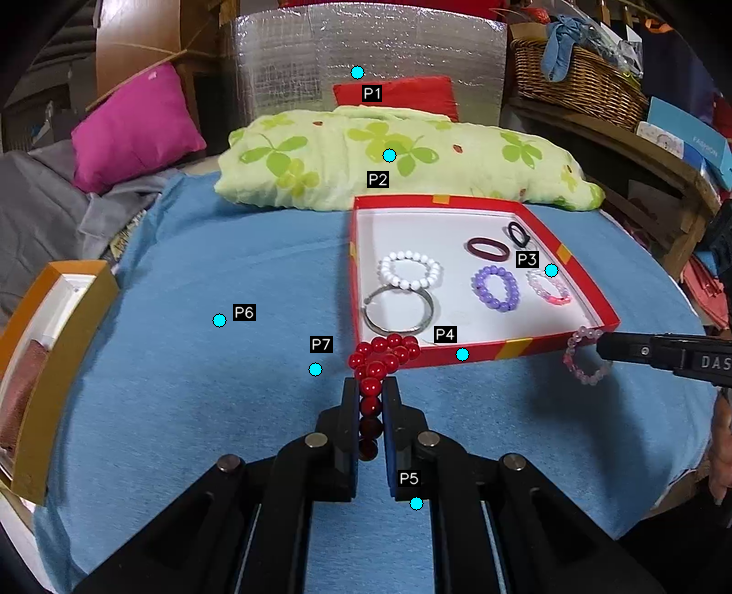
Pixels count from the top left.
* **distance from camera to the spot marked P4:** 0.202 meters
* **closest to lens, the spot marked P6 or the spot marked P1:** the spot marked P6
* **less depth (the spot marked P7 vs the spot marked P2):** the spot marked P7
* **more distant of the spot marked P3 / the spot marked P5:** the spot marked P3
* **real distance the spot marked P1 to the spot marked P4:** 0.996 meters
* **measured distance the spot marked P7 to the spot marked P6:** 0.122 meters
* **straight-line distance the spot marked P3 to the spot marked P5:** 0.303 meters
